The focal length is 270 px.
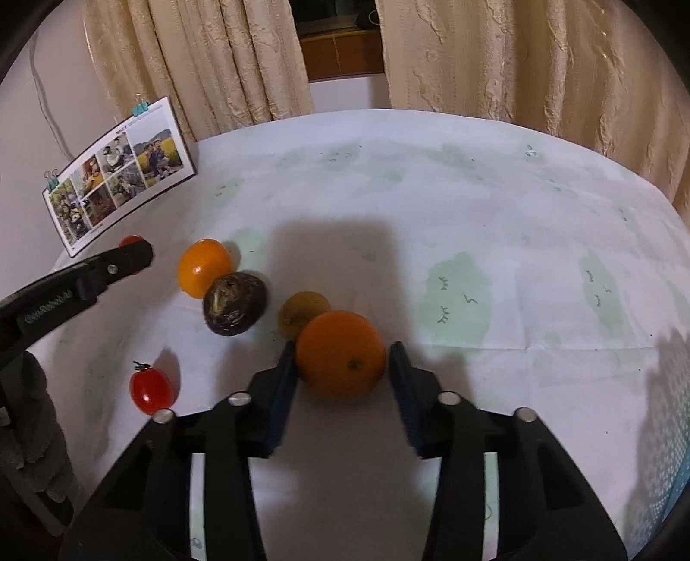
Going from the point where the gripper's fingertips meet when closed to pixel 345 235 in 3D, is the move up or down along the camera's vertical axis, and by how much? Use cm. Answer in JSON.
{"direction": "up", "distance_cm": 7.0}

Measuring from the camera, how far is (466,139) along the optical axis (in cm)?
26.2

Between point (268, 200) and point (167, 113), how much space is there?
0.254 m

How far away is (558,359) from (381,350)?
4.08 inches

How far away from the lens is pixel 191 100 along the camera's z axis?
470 mm

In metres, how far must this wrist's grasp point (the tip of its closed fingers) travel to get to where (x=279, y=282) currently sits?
0.069

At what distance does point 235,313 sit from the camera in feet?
0.449

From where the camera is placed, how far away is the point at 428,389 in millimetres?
82

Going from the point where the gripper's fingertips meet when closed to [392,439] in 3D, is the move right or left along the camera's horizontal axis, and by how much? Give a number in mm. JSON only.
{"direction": "right", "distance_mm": 21}

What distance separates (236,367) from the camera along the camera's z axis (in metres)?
0.134

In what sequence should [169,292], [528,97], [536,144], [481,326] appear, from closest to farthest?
[481,326] < [169,292] < [536,144] < [528,97]

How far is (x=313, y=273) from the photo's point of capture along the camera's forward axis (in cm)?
16.9

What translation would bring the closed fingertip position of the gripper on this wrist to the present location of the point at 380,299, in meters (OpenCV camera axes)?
(0.020, -0.027, 0.020)

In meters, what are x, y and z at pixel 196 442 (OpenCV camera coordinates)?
(-0.045, 0.049, 0.062)

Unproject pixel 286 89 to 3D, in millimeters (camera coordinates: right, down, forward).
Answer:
(-116, -404, 437)

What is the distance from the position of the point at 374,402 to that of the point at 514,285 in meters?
0.109

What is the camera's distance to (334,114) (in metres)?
0.295

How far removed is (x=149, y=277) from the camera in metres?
0.198

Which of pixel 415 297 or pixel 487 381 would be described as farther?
pixel 415 297

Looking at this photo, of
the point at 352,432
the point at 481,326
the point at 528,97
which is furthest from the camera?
the point at 528,97

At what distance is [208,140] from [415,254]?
386mm

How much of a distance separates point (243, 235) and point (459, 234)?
0.170 m

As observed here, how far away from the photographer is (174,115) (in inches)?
10.79

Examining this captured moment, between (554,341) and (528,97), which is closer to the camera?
(554,341)

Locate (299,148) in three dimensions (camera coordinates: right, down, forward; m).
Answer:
(-0.055, -0.175, 0.309)

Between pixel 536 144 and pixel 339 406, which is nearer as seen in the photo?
pixel 339 406

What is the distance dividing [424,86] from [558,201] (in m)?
0.406
